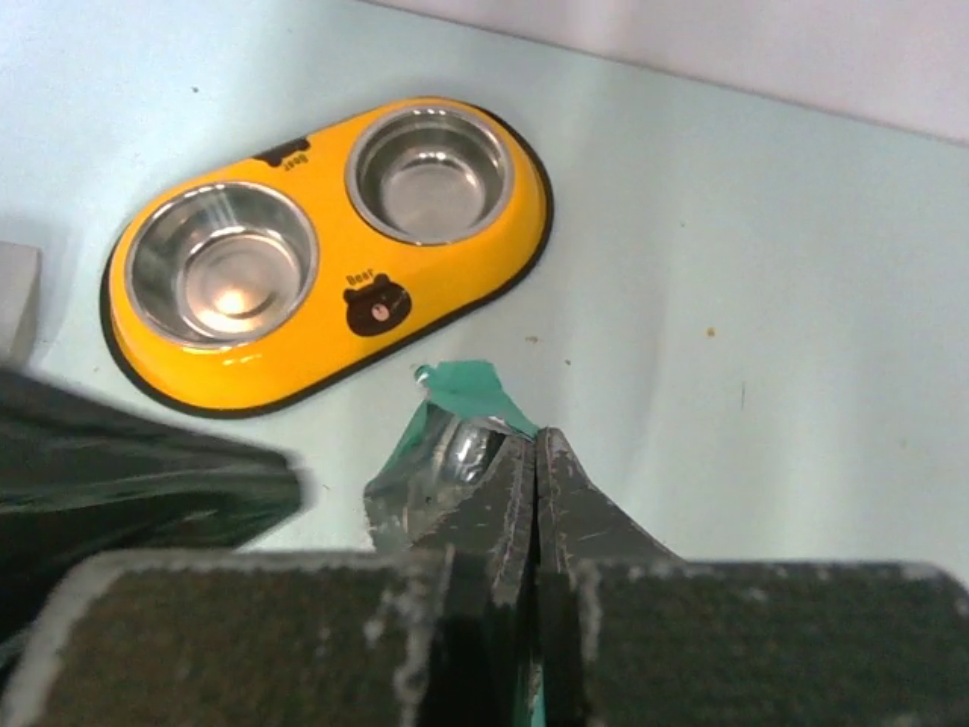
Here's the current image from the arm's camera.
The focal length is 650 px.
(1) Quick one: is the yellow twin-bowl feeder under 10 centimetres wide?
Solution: no
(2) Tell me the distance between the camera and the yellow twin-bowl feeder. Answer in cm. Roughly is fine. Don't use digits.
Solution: fifty centimetres
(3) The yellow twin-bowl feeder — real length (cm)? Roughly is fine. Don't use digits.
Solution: thirty-seven centimetres
